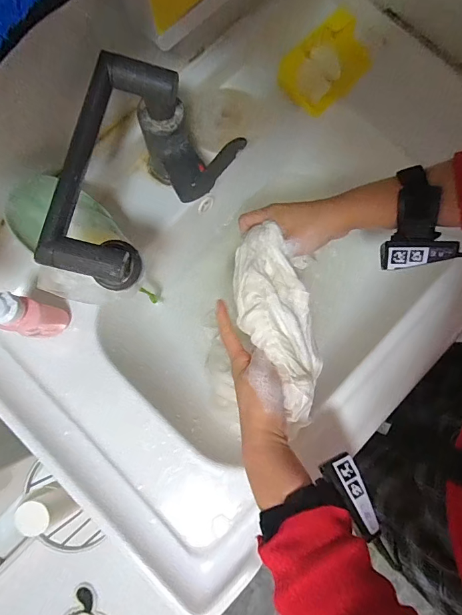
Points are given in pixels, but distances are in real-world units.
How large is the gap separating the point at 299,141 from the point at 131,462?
494 millimetres

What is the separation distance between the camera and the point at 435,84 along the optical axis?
20.09 inches

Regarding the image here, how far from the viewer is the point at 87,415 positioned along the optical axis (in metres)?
0.430

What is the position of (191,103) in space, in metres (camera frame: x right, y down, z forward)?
(-0.049, -0.255, 0.467)

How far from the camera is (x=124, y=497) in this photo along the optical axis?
412mm

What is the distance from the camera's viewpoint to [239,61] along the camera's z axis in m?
0.519

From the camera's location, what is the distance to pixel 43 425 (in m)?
0.419

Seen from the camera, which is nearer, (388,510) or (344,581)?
(344,581)

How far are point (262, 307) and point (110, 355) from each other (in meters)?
0.203

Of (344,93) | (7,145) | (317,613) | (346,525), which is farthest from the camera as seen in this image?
(344,93)

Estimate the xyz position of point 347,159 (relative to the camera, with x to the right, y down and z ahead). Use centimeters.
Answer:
(17.6, -22.4, 56.6)

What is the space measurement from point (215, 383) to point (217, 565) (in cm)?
19.6

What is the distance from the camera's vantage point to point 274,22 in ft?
1.789

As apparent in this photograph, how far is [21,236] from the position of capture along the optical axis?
0.385m

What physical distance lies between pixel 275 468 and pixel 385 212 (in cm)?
26.6

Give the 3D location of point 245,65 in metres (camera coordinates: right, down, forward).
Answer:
(0.020, -0.335, 0.516)

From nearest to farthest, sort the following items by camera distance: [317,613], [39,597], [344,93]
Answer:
[317,613] < [344,93] < [39,597]

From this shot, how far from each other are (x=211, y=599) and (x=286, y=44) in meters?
0.722

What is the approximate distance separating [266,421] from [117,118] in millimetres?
387

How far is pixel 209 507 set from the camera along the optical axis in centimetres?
42.4

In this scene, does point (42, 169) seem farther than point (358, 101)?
No

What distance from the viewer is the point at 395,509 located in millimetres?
458
